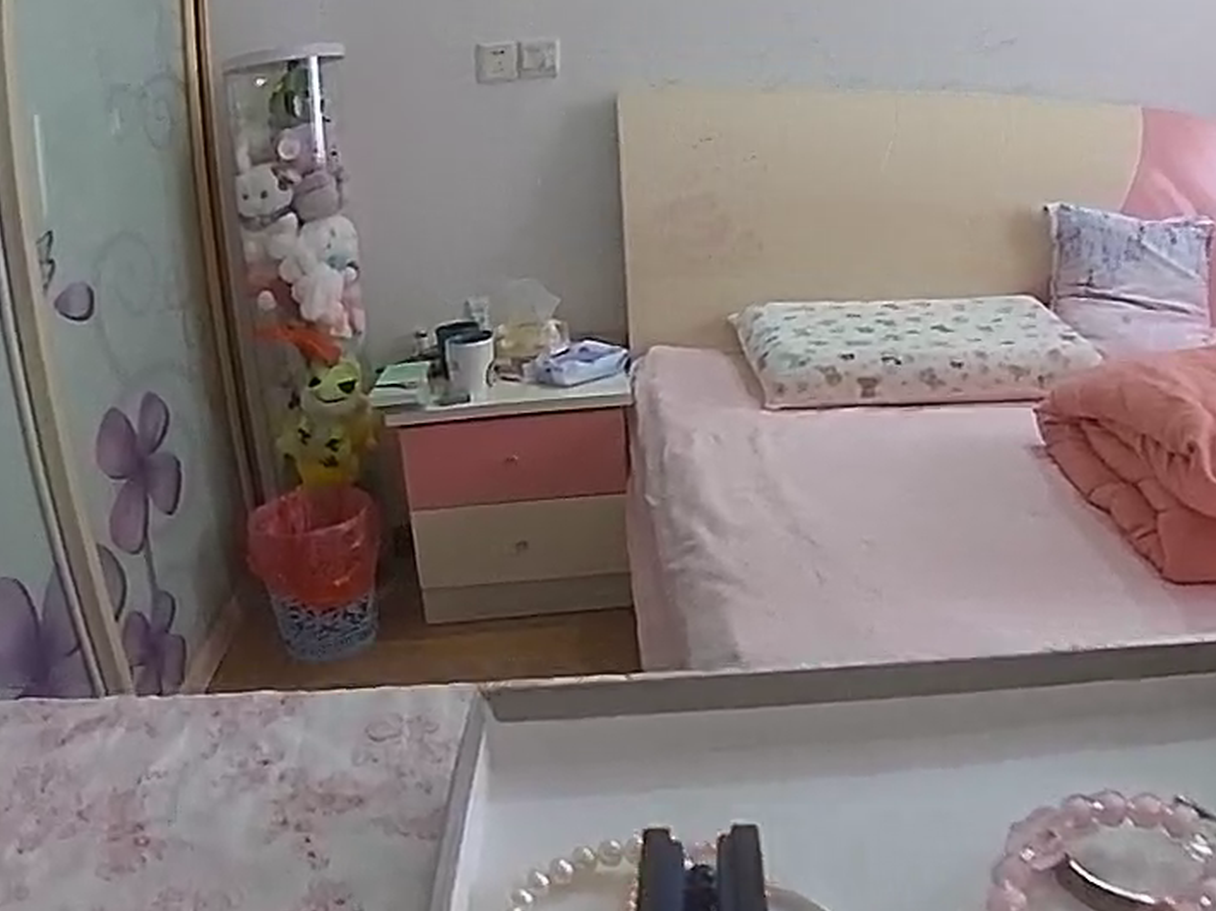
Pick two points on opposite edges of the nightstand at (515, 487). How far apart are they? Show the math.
Actual size ≈ 46.6 cm
Endpoints: (506, 383), (526, 613)
Apparent size = √((526 - 506)² + (613 - 383)²) = 231 px
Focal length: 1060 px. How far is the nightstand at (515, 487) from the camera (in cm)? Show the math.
Distance from the camera = focal length · actual size / apparent size = 1060 · 46.6 / 231 = 213.8 cm
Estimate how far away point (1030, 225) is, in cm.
216.1
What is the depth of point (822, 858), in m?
0.35
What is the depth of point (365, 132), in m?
2.00
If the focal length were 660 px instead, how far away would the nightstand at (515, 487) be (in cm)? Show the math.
Distance from the camera = focal length · actual size / apparent size = 660 · 46.6 / 231 = 133.1 cm
